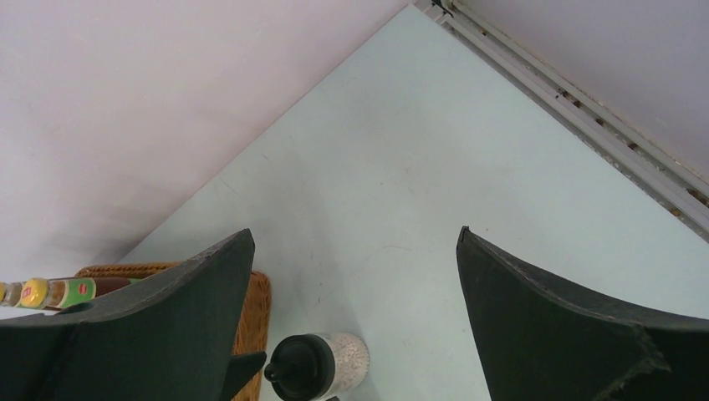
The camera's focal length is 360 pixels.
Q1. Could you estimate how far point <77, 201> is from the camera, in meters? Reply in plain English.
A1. 0.555 meters, roughly.

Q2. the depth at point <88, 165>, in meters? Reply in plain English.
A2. Maybe 0.521 meters.

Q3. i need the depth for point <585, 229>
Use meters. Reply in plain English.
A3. 0.372 meters from the camera.

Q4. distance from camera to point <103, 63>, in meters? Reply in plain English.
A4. It's 0.434 meters away.

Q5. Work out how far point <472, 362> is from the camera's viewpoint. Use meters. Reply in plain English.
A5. Approximately 0.377 meters.

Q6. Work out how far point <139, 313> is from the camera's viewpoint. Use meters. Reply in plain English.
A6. 0.071 meters.

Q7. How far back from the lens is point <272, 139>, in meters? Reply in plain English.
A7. Depth: 0.607 meters.

